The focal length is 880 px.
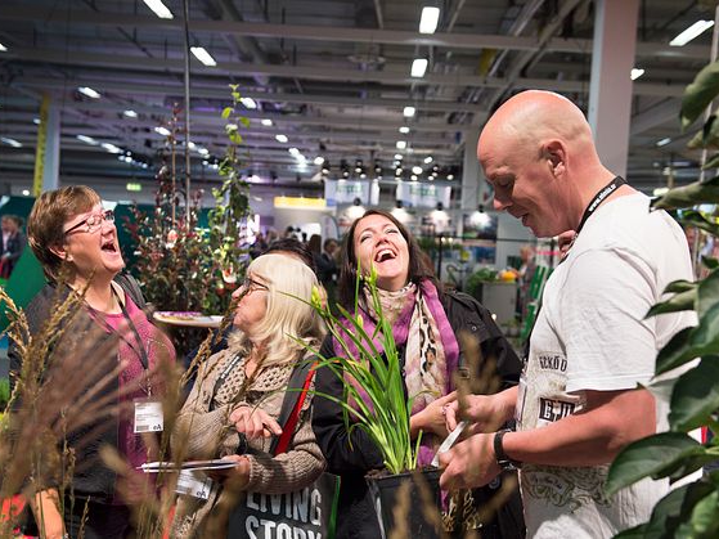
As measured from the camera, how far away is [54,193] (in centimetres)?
268

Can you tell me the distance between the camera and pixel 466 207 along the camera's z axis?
78.2ft

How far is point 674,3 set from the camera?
472 inches

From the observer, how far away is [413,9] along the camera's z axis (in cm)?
1320

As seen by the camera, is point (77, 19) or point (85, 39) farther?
point (85, 39)

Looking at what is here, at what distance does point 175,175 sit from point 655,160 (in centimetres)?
2067

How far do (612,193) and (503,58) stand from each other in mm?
14363

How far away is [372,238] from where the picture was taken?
2868mm

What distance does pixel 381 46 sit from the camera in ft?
50.9

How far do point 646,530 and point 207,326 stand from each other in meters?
4.47

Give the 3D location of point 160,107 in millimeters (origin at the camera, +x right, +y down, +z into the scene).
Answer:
(-4675, -3807, 21018)

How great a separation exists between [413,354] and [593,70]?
7.55 meters

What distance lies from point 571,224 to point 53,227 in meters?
1.64

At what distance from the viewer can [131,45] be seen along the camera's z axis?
1670 centimetres

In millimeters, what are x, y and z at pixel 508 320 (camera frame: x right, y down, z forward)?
(1925, 664, 11338)

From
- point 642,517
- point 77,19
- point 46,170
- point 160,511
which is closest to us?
point 160,511

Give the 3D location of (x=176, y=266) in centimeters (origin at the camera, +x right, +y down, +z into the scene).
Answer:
(-111, -2, 544)

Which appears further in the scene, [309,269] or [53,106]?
[53,106]

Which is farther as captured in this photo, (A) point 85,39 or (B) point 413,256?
(A) point 85,39

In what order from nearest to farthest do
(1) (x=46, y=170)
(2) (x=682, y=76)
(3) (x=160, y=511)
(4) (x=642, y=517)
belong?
1. (3) (x=160, y=511)
2. (4) (x=642, y=517)
3. (2) (x=682, y=76)
4. (1) (x=46, y=170)

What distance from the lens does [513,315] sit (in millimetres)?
11567

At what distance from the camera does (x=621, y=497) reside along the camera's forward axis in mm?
1402

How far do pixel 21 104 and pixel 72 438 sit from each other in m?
21.6
